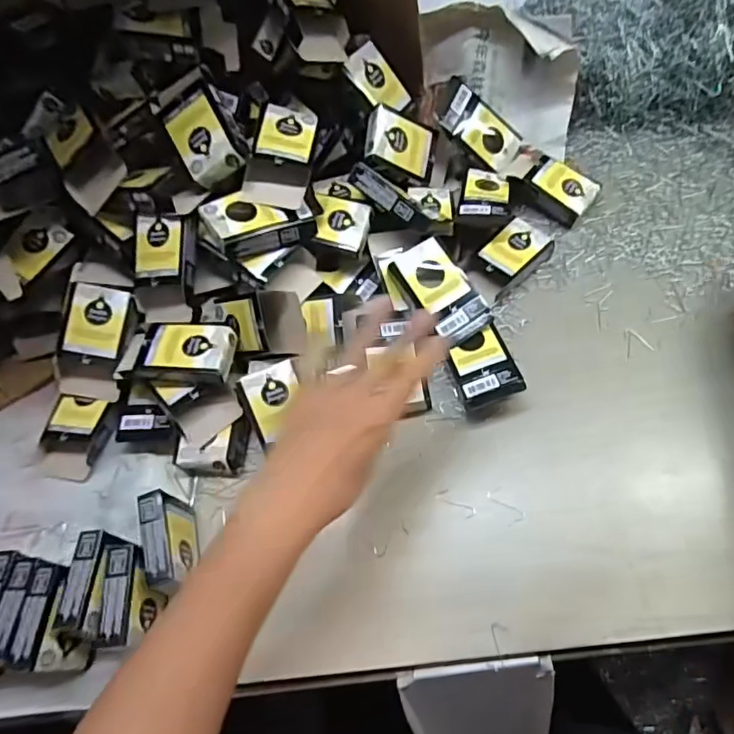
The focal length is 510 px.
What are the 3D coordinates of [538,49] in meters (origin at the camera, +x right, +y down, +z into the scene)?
(0.180, -0.318, 0.555)

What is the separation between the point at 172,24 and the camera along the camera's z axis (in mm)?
530

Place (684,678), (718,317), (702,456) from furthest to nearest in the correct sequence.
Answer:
1. (684,678)
2. (718,317)
3. (702,456)

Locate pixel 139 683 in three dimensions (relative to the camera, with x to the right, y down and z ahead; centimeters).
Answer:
(-11.7, 16.6, 26.6)

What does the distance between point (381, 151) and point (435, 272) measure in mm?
144

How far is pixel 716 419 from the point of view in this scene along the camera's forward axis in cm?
39.4

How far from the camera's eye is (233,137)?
493 mm

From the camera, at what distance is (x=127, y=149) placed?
57.1 cm

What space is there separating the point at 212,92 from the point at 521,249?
30.7cm

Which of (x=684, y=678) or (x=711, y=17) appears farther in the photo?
(x=684, y=678)

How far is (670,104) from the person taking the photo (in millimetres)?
594

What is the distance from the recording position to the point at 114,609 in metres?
0.37

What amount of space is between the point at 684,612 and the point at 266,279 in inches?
17.41

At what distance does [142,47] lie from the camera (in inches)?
20.76

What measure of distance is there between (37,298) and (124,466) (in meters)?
0.18

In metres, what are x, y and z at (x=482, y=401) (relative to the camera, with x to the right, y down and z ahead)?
(0.103, 0.031, 0.437)

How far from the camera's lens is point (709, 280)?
0.48 meters

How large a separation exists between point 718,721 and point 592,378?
89.1cm

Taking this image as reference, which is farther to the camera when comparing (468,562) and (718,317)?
(718,317)

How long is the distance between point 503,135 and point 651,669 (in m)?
0.95

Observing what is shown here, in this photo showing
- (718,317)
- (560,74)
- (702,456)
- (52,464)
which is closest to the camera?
(702,456)

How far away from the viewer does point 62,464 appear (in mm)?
499
